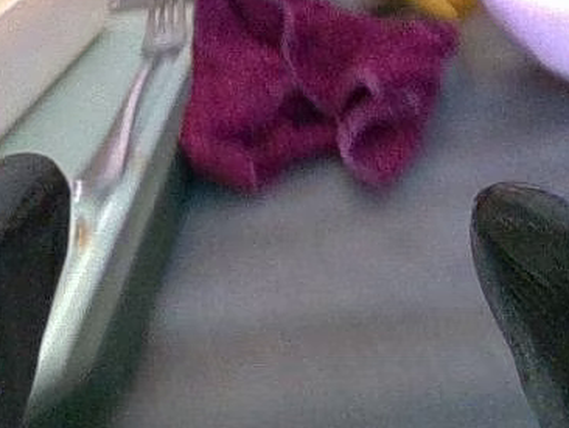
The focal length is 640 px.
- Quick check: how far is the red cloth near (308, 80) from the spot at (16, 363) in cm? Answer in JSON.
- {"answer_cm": 20.5}
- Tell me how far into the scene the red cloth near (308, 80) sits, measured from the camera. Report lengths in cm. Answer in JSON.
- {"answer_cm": 26.2}
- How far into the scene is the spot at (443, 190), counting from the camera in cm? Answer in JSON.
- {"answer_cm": 23.3}
